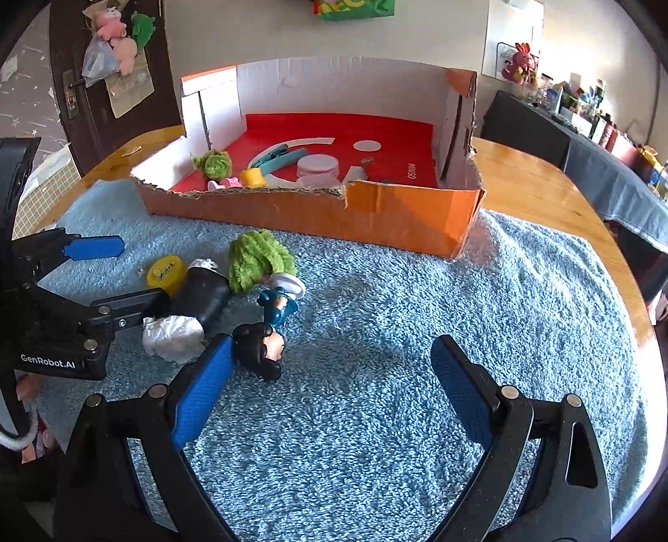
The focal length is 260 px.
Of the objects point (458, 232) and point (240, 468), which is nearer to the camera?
point (240, 468)

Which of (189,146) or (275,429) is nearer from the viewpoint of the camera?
(275,429)

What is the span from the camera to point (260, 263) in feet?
0.440

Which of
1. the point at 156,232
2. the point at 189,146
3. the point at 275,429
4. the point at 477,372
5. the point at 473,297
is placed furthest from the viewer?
the point at 189,146

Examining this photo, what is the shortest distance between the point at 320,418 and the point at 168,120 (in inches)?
71.46

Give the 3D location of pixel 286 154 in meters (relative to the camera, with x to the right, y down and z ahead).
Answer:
(-0.047, -0.114, 0.233)

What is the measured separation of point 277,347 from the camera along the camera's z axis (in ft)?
0.364

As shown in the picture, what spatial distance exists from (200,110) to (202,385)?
11.42 inches

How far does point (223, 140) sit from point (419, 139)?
0.247 m

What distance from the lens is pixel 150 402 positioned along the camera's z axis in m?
0.059

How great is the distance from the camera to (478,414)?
0.064 meters

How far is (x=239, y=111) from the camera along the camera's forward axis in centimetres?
29.5

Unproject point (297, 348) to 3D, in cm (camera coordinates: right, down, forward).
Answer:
(-1.8, 3.8, 12.3)

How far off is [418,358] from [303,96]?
12.53 inches

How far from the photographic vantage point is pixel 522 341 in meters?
0.117

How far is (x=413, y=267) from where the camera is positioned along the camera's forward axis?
155 mm

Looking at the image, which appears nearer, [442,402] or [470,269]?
[442,402]

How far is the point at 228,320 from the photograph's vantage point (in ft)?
0.435

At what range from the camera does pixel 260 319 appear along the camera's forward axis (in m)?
0.133

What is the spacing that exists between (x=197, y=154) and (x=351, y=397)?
291 mm

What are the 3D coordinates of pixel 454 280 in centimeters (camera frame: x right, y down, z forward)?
(7.4, 0.6, 14.7)

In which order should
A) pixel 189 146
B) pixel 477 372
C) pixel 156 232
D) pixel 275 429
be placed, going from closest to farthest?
pixel 477 372 < pixel 275 429 < pixel 156 232 < pixel 189 146

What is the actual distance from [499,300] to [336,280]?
0.334 ft
